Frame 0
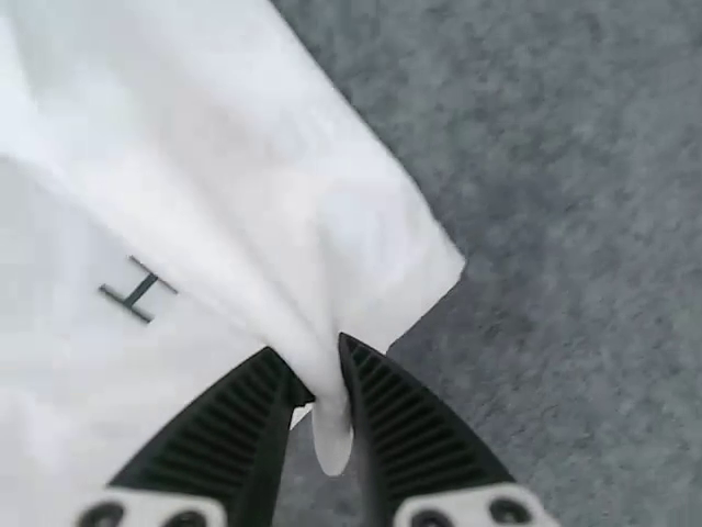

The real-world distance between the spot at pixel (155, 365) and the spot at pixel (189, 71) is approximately 4 inches.
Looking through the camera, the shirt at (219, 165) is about 6 inches away.
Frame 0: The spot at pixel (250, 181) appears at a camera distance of 6 inches.
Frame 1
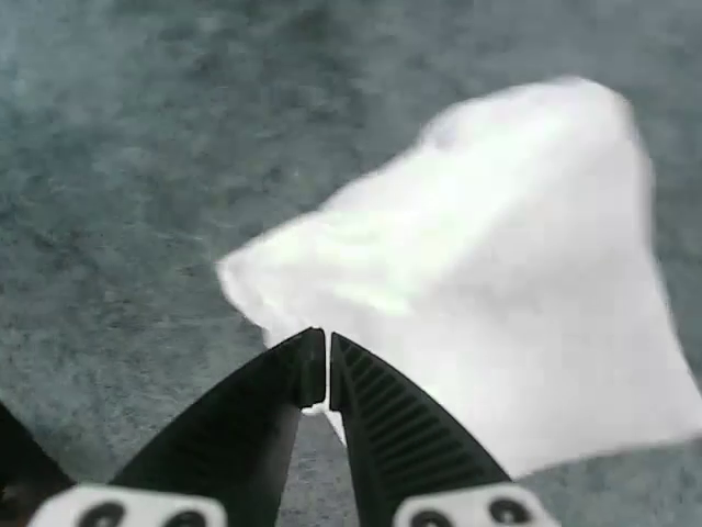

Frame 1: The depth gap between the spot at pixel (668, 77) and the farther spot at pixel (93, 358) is 2 inches.
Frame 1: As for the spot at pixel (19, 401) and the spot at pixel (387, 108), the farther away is the spot at pixel (19, 401).
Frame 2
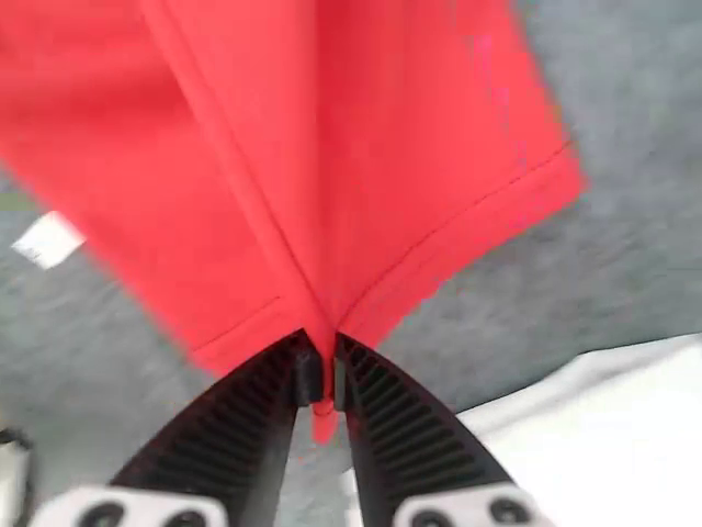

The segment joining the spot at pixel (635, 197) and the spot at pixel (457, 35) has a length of 4 inches.
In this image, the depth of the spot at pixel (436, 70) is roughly 6 inches.
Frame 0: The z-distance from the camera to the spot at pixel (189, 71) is 6 inches.
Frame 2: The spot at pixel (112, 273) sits 8 inches from the camera.
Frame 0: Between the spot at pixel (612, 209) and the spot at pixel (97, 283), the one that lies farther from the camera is the spot at pixel (612, 209).
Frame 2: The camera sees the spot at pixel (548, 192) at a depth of 7 inches.
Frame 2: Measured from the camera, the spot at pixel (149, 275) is 7 inches away.
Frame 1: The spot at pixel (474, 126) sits 7 inches from the camera.
